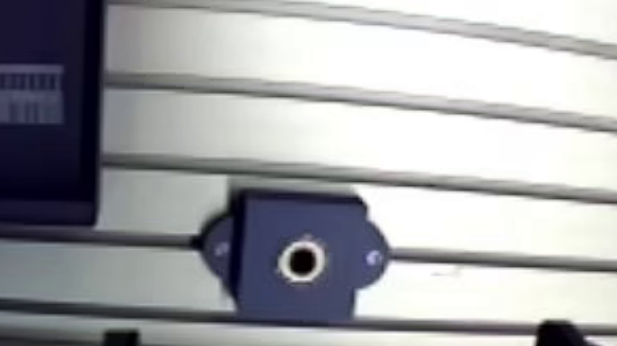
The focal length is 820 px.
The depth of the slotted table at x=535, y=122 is 52.9 cm.
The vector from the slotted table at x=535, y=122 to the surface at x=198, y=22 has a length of 22.8 cm.
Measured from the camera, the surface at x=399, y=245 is 53.0 cm away.
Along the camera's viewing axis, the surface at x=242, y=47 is 48.5 cm out.
